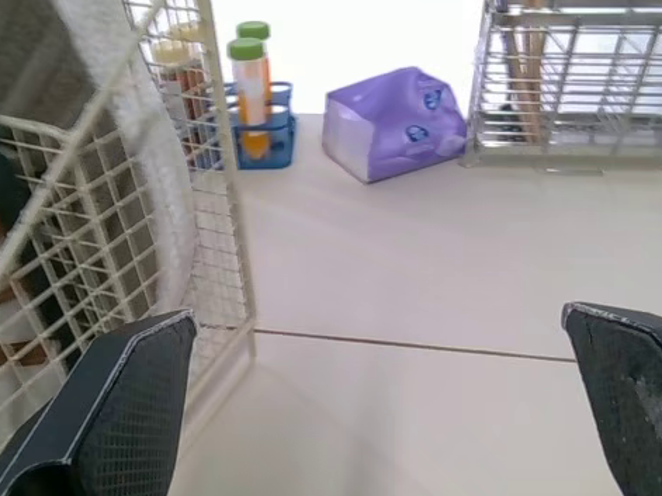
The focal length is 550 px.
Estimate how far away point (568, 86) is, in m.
0.51
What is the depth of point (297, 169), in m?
0.56
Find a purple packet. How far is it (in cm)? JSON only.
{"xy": [391, 115], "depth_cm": 51.3}
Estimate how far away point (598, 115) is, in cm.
52.1
